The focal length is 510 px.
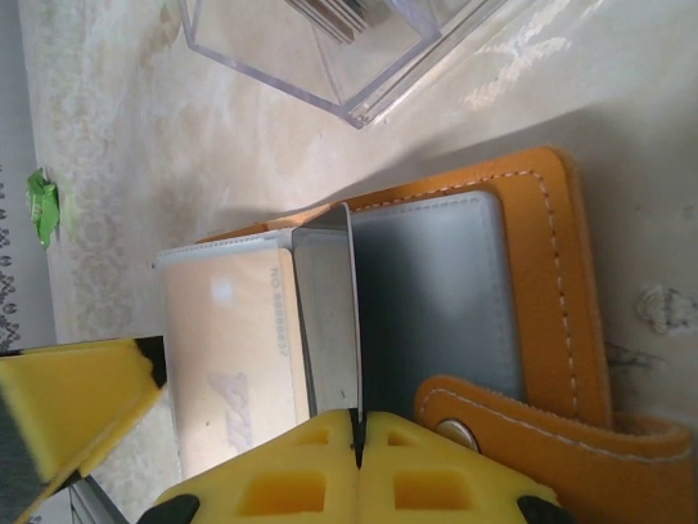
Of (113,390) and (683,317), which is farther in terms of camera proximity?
(113,390)

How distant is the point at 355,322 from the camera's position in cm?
10.2

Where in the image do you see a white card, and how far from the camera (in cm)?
(224, 346), 15.5 cm

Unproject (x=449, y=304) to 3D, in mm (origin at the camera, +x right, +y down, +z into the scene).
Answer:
(17, 7, 88)

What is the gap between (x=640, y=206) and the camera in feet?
0.23

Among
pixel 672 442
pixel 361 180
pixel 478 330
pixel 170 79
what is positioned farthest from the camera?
pixel 170 79

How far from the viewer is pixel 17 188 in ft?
2.13

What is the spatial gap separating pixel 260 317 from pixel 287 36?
0.08 metres

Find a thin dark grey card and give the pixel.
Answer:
(329,321)

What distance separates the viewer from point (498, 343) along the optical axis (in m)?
0.08

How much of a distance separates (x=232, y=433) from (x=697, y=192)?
134 millimetres

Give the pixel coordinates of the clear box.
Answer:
(333, 12)

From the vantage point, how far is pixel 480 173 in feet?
0.27

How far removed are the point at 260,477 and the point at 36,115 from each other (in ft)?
2.13

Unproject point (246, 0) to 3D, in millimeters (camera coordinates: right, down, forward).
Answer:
(-32, -82, 157)

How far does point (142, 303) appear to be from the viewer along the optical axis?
290mm

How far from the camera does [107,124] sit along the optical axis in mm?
317

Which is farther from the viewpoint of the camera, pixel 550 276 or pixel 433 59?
pixel 433 59

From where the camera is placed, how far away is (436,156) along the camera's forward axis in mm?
101

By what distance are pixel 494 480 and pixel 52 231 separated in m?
0.56
